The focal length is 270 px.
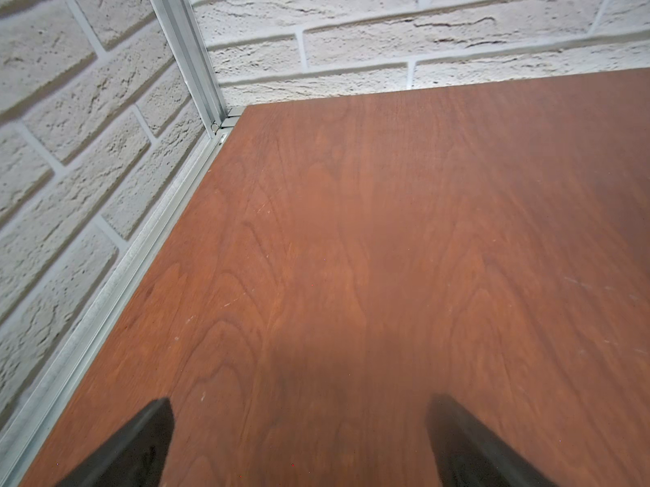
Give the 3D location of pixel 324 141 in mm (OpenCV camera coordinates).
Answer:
(-2, -106, 308)

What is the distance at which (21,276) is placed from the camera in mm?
199

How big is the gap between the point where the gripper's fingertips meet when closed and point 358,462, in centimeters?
6.6

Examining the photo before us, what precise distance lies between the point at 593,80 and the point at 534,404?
0.340 meters

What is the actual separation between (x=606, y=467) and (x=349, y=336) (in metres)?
0.120

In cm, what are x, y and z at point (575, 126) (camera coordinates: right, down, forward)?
(23.0, -10.1, 27.4)

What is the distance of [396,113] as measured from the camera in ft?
1.057

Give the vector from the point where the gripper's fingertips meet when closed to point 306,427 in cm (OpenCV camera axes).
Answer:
(-0.3, 4.0, 4.9)

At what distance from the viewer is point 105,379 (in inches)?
6.78

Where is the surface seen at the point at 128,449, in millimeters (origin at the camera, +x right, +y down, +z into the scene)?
(-51, 49, 65)

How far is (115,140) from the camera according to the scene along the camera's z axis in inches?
10.65

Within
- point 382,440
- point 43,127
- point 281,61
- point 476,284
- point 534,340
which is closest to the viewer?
point 382,440

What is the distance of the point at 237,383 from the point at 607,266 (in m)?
0.239

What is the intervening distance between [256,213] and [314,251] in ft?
0.242

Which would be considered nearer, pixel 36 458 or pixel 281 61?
pixel 36 458

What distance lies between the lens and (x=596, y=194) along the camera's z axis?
220 millimetres

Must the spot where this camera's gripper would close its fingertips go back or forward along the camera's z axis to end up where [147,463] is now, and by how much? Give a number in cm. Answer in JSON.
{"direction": "back", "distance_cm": 2.0}

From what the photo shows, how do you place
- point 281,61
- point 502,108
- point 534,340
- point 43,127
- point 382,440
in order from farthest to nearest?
1. point 281,61
2. point 502,108
3. point 43,127
4. point 534,340
5. point 382,440

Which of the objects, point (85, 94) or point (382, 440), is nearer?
point (382, 440)

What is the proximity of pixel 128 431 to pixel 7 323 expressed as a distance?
0.765 feet

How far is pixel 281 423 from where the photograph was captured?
0.145 m

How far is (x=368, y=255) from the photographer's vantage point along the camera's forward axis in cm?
20.6

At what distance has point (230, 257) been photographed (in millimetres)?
223

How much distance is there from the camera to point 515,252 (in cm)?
19.6

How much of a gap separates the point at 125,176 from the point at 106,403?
0.725ft

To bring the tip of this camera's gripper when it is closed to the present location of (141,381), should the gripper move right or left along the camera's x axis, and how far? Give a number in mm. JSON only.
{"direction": "left", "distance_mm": 113}

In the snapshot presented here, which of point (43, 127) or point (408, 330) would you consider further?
point (43, 127)
